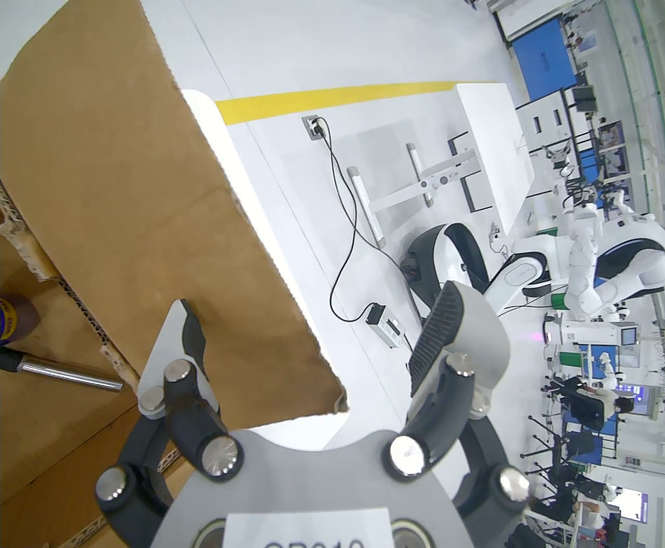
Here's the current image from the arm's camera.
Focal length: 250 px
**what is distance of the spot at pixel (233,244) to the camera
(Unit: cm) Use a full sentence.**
The spot at pixel (233,244) appears at a camera distance of 11.0 cm.

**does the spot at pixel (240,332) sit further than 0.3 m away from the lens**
nope

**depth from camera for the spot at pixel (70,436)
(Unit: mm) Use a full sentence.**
The spot at pixel (70,436) has a depth from the camera of 248 mm.

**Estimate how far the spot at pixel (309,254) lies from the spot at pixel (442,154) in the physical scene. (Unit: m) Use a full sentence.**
The spot at pixel (309,254) lies at a distance from the spot at pixel (442,154) of about 1.570 m.

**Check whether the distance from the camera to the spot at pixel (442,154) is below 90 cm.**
nope

